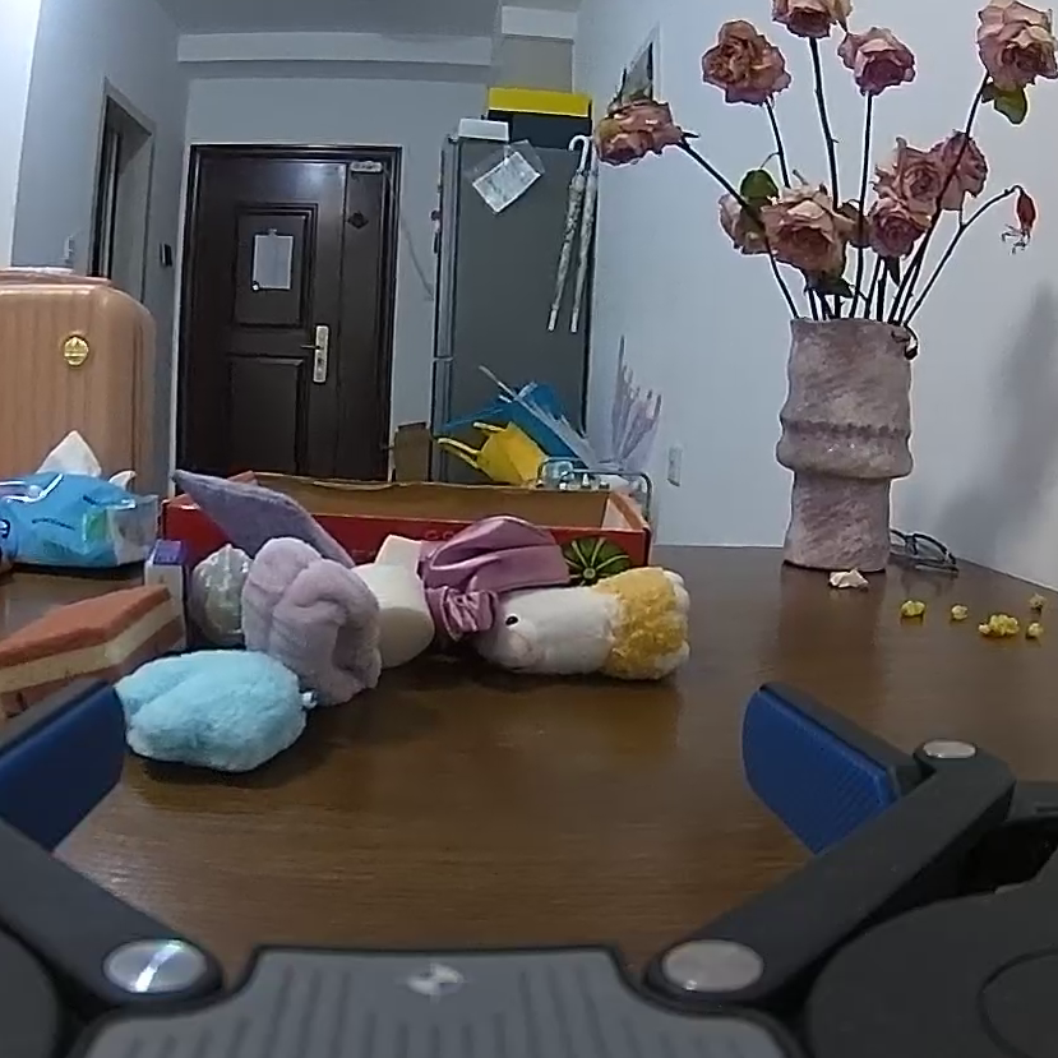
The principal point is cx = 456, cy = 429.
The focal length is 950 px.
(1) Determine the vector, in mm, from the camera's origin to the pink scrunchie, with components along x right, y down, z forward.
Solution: (31, 60, 530)
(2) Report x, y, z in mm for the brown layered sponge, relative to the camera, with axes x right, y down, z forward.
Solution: (-158, 81, 403)
